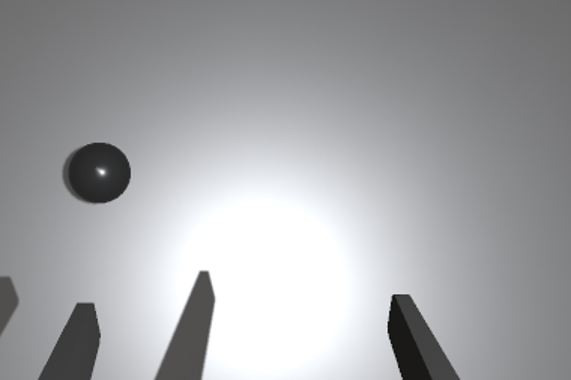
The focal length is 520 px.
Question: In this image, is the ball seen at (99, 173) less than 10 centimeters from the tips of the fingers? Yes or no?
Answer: no

